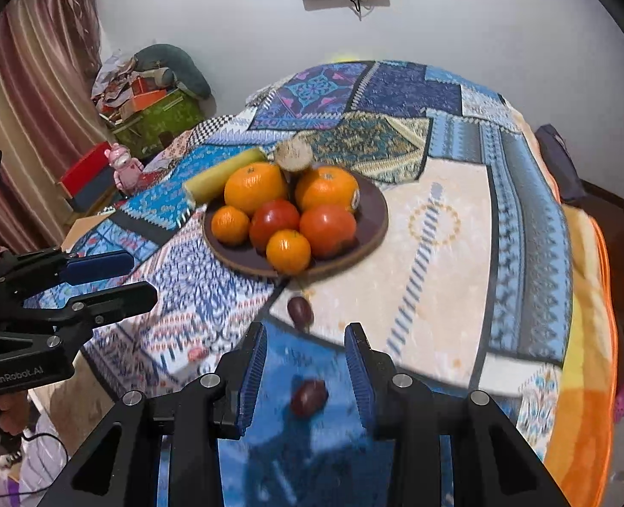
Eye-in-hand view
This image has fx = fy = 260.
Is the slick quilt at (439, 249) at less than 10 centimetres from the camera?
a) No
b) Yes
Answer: a) No
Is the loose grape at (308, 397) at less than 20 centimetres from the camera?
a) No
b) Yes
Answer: b) Yes
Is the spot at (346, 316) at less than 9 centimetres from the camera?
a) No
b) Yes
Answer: a) No
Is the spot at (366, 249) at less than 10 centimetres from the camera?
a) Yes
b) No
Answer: b) No
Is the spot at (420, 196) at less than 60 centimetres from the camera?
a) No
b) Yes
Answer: b) Yes
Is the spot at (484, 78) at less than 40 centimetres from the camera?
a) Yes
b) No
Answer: b) No
